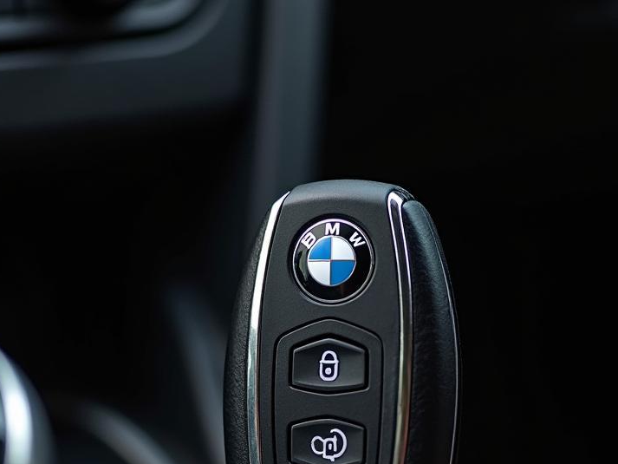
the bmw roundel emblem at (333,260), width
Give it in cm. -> 1.4 cm.
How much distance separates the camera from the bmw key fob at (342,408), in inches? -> 14.4 in.
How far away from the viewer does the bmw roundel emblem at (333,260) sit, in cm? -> 36.5 cm.
